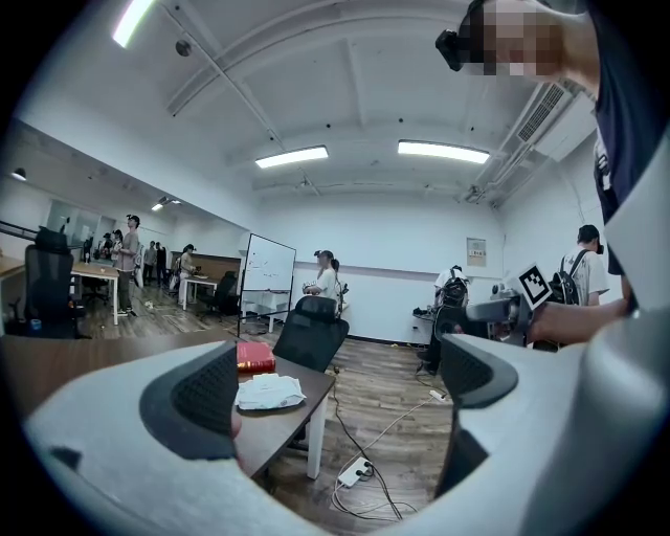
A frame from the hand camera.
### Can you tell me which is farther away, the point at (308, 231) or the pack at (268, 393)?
The point at (308, 231).

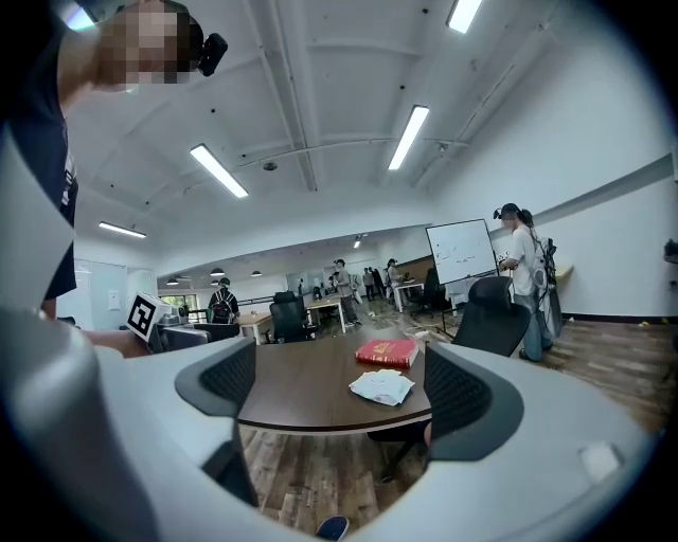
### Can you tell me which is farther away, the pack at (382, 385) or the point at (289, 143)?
The point at (289, 143).

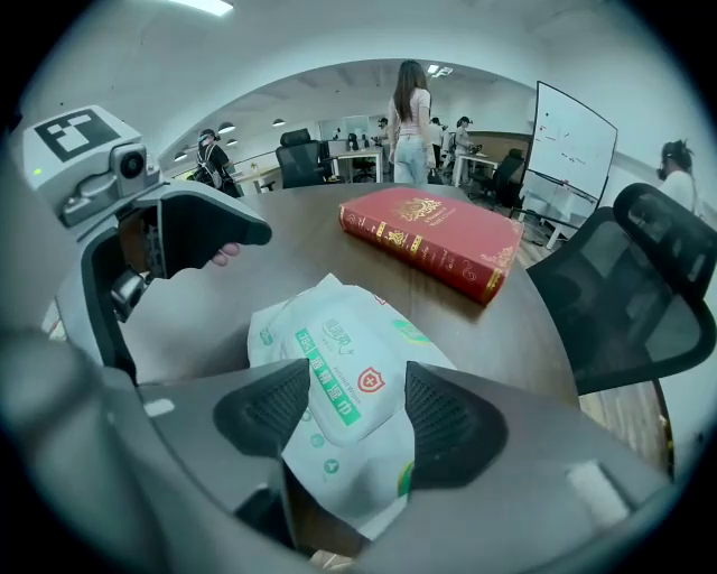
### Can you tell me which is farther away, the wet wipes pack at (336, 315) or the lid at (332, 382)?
The wet wipes pack.

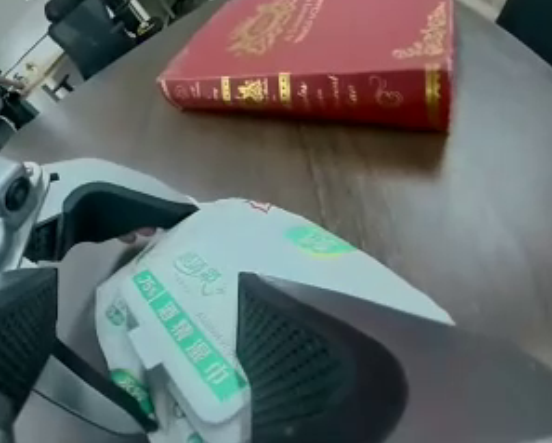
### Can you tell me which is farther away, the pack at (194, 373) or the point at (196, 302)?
The point at (196, 302).

